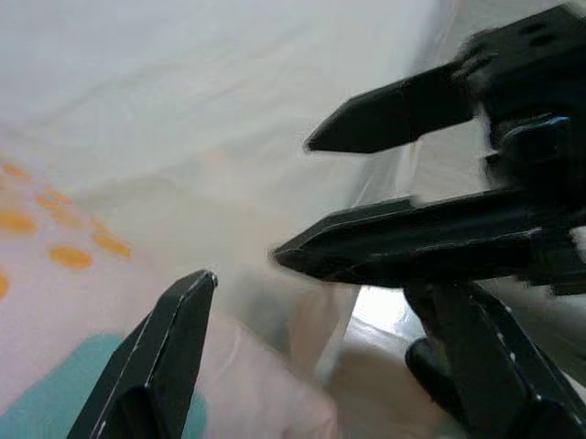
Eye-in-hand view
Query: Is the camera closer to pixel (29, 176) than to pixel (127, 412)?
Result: No.
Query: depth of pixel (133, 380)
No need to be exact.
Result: About 68 mm.
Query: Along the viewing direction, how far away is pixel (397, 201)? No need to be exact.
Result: About 111 mm.
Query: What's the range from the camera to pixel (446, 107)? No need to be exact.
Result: About 158 mm.
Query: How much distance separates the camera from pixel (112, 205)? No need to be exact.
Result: About 243 mm.
